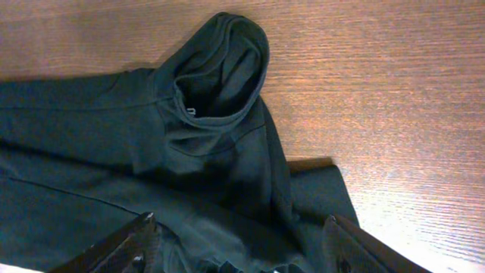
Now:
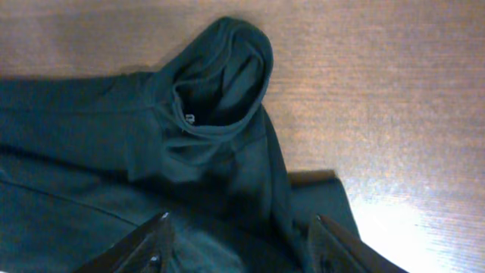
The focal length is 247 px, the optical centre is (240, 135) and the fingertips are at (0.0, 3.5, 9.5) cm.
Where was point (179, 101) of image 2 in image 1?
[180, 95]
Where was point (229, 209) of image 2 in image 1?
[231, 197]
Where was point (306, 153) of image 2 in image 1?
[304, 141]
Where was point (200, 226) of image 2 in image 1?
[203, 213]
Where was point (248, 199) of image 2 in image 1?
[249, 187]
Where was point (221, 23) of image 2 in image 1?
[219, 18]
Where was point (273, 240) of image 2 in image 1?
[273, 225]
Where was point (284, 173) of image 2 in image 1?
[283, 161]
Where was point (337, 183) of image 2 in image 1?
[335, 170]
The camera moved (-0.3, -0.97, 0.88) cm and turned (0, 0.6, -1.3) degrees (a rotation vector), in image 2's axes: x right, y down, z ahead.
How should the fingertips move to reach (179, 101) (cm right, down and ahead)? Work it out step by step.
In image 1: (180, 95)
Lens distortion: small
Corrected for the turn = (180, 95) rotated by (0, -0.6, 1.3) degrees = (178, 94)
Shift in y = 94 − 101 = -7 px, too small to triangulate
Estimated depth ≈ 24.2 cm
Right of the camera = (x − centre x) × depth / focal length = (179 − 240) × 24.2 / 247 = -6.0 cm
Down from the camera = (y − centre y) × depth / focal length = (101 − 135) × 24.2 / 247 = -3.3 cm
Offset = (right, down, depth) − fingertips = (-6.0, -3.3, 24.2) − (0.0, 3.5, 9.5) = (-6.0, -6.8, 14.7) cm
Between the fingers? no
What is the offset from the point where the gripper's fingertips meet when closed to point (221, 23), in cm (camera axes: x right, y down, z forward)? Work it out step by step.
In image 1: (219, 18)
Lens distortion: small
Corrected for the turn = (219, 18) rotated by (0, -0.6, 1.3) degrees = (219, 17)
Shift in y = 17 − 23 = -6 px, too small to triangulate
Estimated depth ≈ 24.5 cm
Right of the camera = (x − centre x) × depth / focal length = (221 − 240) × 24.5 / 247 = -1.9 cm
Down from the camera = (y − centre y) × depth / focal length = (23 − 135) × 24.5 / 247 = -11.1 cm
Offset = (right, down, depth) − fingertips = (-1.9, -11.1, 24.5) − (0.0, 3.5, 9.5) = (-1.9, -14.6, 15.0) cm
Between the fingers? no
